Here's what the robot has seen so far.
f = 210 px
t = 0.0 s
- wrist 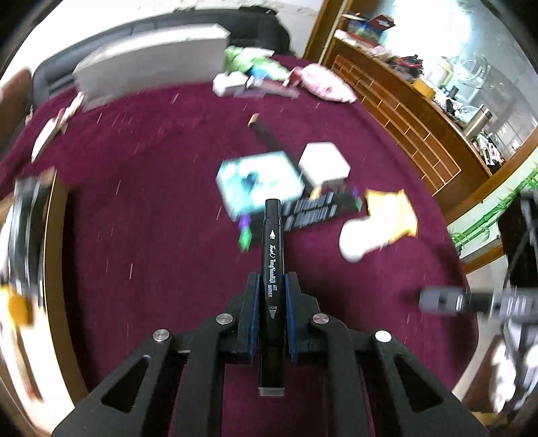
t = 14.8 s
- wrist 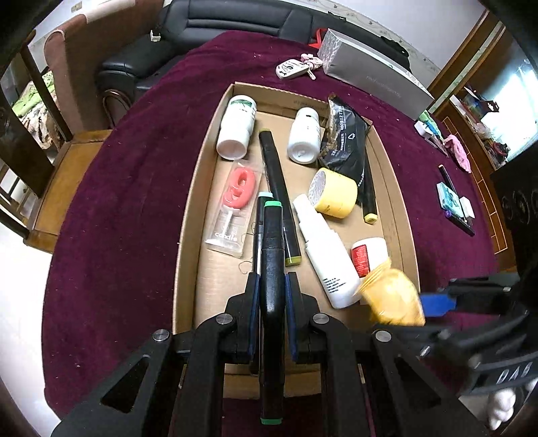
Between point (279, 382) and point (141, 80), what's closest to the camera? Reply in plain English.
Point (279, 382), by the look of it.
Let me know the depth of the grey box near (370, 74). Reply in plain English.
Maybe 32.2 cm.
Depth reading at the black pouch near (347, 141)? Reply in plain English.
Looks like 20.2 cm.
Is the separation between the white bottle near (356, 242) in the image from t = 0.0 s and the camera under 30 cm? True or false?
True
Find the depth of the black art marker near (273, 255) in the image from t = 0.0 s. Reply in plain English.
Depth: 12.0 cm.
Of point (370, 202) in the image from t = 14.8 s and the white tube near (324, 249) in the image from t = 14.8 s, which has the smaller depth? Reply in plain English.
the white tube near (324, 249) in the image from t = 14.8 s
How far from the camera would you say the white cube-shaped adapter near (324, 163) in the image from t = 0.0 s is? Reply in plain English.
About 22.8 cm from the camera.
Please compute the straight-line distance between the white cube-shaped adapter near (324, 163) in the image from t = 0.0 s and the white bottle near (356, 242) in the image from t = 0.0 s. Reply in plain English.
About 10.0 cm apart.
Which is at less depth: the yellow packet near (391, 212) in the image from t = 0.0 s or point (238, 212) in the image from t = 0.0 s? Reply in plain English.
point (238, 212) in the image from t = 0.0 s
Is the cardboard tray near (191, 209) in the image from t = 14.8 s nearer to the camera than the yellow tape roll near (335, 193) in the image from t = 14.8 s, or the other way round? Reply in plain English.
That would be the cardboard tray.
